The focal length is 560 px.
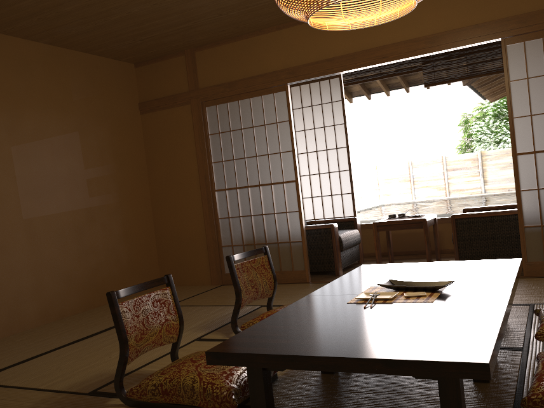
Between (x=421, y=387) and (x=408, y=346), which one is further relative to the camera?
(x=421, y=387)

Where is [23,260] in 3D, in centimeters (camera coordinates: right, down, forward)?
(-210, 48, 468)

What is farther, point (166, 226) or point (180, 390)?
point (166, 226)

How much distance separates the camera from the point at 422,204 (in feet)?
35.3

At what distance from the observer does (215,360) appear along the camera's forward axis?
6.84ft

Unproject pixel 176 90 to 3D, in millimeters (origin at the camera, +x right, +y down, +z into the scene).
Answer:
(-1023, -1212, 6013)

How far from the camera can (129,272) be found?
230 inches

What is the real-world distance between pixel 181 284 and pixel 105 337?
2101 millimetres

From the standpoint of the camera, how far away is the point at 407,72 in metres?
6.66

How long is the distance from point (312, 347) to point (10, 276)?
343cm

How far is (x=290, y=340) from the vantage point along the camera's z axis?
214cm

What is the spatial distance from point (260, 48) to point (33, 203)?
258 centimetres

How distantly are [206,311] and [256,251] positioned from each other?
990 mm

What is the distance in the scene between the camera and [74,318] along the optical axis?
4.97 m

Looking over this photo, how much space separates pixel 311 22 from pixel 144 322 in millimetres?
1669

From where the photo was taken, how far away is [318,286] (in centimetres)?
526

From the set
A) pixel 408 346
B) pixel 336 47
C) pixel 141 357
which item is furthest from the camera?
pixel 336 47

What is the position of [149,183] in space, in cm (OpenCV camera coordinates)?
(-138, -23, 626)

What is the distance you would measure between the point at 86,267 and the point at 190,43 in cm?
245

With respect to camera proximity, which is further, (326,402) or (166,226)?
(166,226)

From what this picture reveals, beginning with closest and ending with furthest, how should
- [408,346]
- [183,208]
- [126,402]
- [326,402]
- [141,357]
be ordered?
[408,346], [326,402], [126,402], [141,357], [183,208]

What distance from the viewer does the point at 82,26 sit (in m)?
4.76

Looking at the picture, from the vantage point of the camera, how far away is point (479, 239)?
16.8 feet
